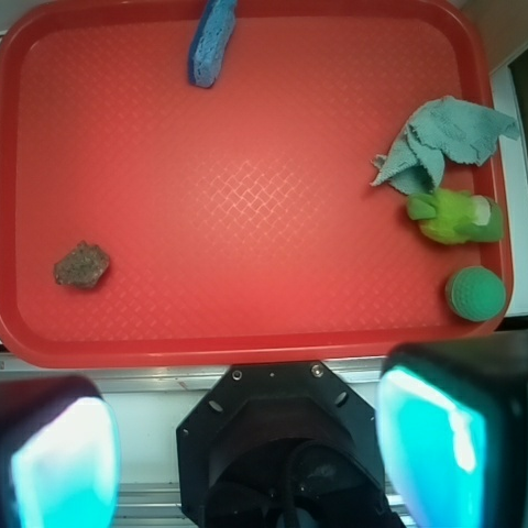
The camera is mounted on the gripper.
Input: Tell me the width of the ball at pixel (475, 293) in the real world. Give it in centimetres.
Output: Somewhere near 4.0 cm.
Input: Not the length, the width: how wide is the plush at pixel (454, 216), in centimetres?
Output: 3.9 cm, roughly.
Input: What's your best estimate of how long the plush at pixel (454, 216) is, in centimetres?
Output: Roughly 6.9 cm.
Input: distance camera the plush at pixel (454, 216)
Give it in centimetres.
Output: Roughly 25.7 cm from the viewpoint.
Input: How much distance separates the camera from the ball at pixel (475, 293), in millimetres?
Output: Roughly 254 mm from the viewpoint.
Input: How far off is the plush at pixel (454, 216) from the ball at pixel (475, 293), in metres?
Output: Just about 0.057 m.
